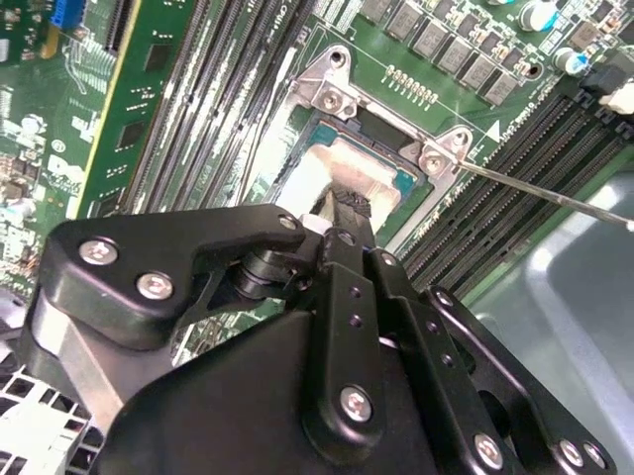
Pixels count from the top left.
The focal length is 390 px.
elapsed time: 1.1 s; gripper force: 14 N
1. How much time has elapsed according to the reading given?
The elapsed time is 1.1 s.
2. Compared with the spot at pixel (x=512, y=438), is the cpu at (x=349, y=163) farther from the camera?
Yep.
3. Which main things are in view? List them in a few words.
Black gripper, green circuit board, processor socket, memory slots, metal lever
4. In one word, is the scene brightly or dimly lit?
Brightly
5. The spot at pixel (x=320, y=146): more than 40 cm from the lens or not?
Nope.
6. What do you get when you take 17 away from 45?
It makes 28
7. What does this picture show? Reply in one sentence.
A black robotic gripper is reaching down to a processor socket on a green circuit board inside a computer.
